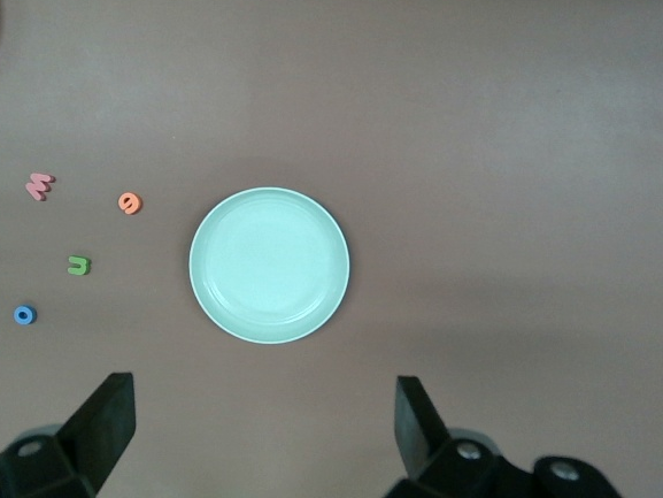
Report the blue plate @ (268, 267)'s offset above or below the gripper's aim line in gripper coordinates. 4.3 centimeters down
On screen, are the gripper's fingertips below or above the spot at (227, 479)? above
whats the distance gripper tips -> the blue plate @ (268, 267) approx. 40.6 centimeters
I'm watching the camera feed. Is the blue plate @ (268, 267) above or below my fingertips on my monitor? above
